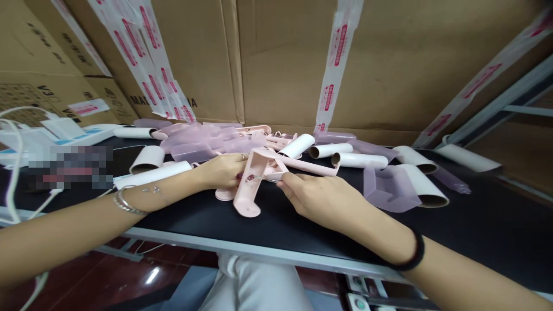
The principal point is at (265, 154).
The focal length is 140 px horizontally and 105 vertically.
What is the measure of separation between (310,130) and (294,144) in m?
0.16

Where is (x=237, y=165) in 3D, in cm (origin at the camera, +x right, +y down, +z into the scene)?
(-4.0, 2.0, 19.5)

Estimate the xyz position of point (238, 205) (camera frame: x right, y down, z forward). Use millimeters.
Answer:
(-38, 97, 199)

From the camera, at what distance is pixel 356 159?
293 mm

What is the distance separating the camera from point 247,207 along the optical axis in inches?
7.74

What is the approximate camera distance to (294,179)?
166 mm

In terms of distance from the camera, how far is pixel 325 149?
1.072 feet

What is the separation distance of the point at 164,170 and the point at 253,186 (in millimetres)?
160

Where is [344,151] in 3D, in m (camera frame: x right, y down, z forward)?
(0.195, -0.012, 0.335)

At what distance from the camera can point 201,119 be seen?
18.55 inches

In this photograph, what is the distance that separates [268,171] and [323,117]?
0.29 m

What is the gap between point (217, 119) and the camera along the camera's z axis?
1.517ft

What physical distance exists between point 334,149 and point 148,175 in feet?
1.24

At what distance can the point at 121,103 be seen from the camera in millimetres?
454

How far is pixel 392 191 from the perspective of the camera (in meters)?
0.25

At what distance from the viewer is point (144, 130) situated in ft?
1.32

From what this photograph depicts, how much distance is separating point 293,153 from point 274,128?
18.3 centimetres

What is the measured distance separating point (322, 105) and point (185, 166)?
397 mm
